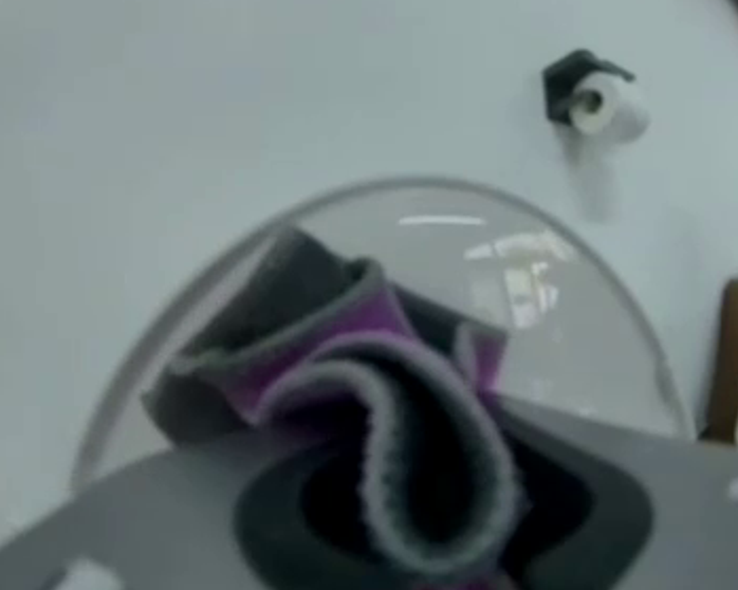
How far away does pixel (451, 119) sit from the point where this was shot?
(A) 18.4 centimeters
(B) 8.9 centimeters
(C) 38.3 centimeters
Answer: C
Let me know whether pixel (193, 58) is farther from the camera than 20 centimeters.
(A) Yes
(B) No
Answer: A
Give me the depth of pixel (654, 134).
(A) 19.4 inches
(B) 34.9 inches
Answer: A
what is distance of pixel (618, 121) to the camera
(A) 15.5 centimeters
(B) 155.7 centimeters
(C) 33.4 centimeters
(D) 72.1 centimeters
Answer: C
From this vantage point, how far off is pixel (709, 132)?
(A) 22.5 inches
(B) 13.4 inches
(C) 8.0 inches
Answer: A
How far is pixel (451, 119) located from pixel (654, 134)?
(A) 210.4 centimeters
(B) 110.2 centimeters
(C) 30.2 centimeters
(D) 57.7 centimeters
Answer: D
